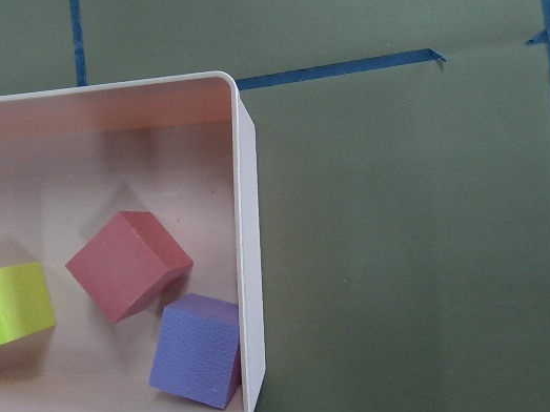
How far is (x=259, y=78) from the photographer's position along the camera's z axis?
1.365 feet

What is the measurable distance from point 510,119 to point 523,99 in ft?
0.058

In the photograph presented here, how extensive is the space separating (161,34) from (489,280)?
34.4 centimetres

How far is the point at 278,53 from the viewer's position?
414 mm

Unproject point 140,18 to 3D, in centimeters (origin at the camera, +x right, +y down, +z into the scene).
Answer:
(-12.2, -17.1, 43.5)

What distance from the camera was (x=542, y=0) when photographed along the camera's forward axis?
381mm

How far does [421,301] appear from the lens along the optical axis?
15.41 inches

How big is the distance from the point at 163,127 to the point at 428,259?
0.249 meters

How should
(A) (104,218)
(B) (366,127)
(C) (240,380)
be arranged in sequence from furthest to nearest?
(A) (104,218), (B) (366,127), (C) (240,380)

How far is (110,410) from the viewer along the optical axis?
36.5cm

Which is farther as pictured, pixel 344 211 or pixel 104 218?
pixel 104 218

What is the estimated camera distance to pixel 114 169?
434mm

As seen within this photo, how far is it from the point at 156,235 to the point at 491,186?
0.267 metres

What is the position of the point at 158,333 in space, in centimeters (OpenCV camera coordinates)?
(-10.2, 11.2, 42.4)

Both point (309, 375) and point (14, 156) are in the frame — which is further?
point (14, 156)

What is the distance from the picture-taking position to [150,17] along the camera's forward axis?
43.3cm

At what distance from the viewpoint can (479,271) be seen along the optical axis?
385 mm

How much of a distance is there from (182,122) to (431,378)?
293 mm

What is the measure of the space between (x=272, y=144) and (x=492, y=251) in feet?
0.633

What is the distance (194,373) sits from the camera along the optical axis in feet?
1.166

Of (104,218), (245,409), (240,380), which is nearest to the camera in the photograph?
(245,409)

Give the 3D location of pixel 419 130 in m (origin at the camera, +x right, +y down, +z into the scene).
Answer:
(0.115, -0.060, 0.394)
